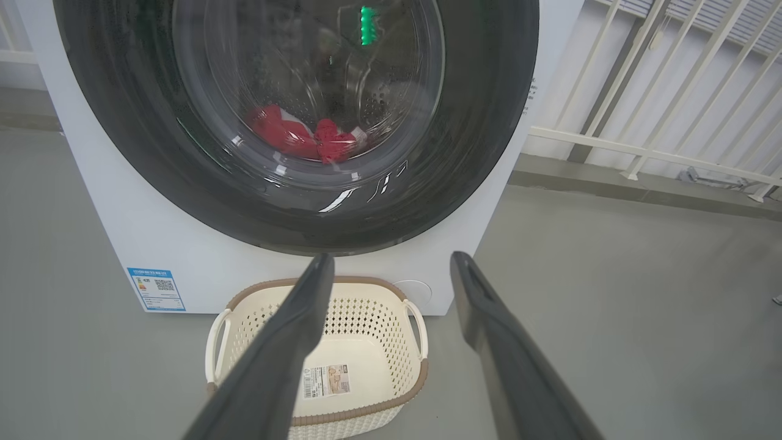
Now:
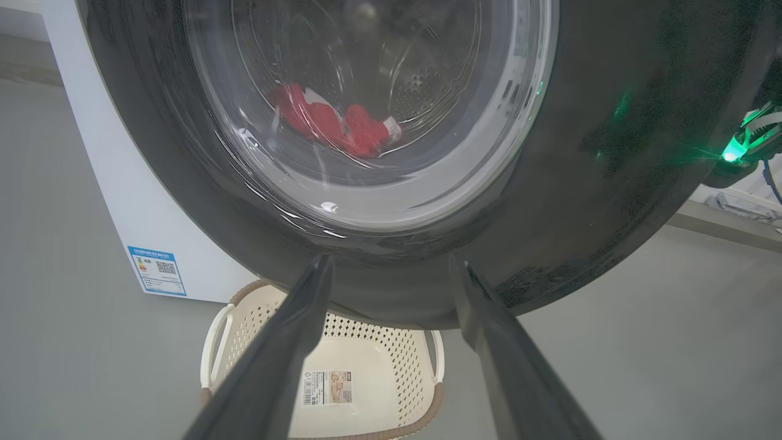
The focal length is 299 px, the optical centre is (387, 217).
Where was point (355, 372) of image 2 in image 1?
[351, 364]
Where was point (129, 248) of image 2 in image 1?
[129, 269]
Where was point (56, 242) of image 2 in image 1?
[57, 274]
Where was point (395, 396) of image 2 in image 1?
[389, 381]
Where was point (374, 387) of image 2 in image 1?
[370, 376]
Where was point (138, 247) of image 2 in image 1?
[137, 267]
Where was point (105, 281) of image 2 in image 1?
[108, 305]
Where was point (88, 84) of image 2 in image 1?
[83, 123]
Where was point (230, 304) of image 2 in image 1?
[226, 309]
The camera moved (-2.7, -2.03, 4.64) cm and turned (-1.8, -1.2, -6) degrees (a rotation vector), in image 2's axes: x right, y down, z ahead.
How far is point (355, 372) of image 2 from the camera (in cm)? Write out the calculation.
Same point in image 1: (351, 364)
Lens distortion: small
With the camera's turn undone = (351, 364) rotated by (1.8, 1.2, 6) degrees = (343, 348)
Parallax in y = 348 - 372 = -24 px
Pixels from centre = 348 - 217 = 131 px
Depth = (focal length * move down - pixels from centre * move ahead) / parallax = (299 * (-2.03) - 131 * 4.64) / (-24) = (-606.97 - 607.84) / (-24) = -1214.81 / (-24) = 50.6 cm
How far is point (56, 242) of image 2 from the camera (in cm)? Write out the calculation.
Same point in image 1: (57, 274)
Lens distortion: too large to triangulate
Depth ≈ 56.8 cm
